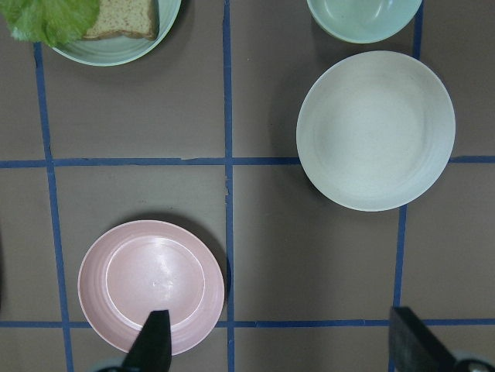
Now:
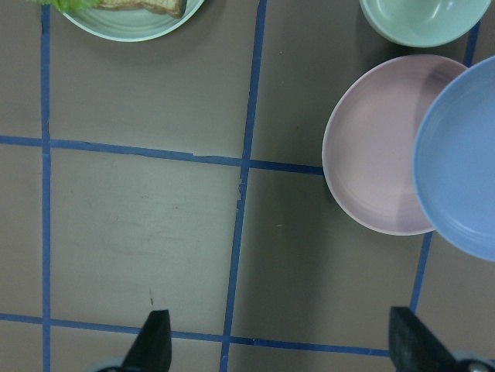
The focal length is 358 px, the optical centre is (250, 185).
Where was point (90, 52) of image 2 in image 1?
[80, 78]
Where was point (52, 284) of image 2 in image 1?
[68, 289]
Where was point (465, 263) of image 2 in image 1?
[440, 230]
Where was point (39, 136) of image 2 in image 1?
[43, 158]
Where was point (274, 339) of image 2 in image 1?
[274, 319]
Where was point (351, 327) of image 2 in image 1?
[343, 301]
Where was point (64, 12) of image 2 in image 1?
[53, 47]
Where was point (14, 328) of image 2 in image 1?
[37, 334]
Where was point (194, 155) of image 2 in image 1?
[182, 159]
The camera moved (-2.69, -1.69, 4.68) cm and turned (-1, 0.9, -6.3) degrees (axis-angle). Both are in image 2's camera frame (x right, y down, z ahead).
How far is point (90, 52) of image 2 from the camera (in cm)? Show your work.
Same point in image 1: (80, 78)
Lens distortion: small
With the camera's turn undone = (80, 78) rotated by (1, -0.9, 6.3) degrees = (85, 52)
Shift in x = 85 - 90 = -5 px, too small to triangulate
Depth ~ 41.0 cm
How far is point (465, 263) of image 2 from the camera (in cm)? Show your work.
Same point in image 1: (440, 230)
Lens distortion: small
With the camera's turn undone = (440, 230) rotated by (1, -0.9, 6.3) degrees = (427, 243)
Shift in x = 427 - 465 = -38 px
Pixels from centre = 427 - 250 = 177 px
Depth = (focal length * move right - pixels from centre * move ahead) / shift = (358 * (-2.69) - 177 * 4.68) / (-38) = (-963.02 - 828.36) / (-38) = -1791.38 / (-38) = 47.1 cm
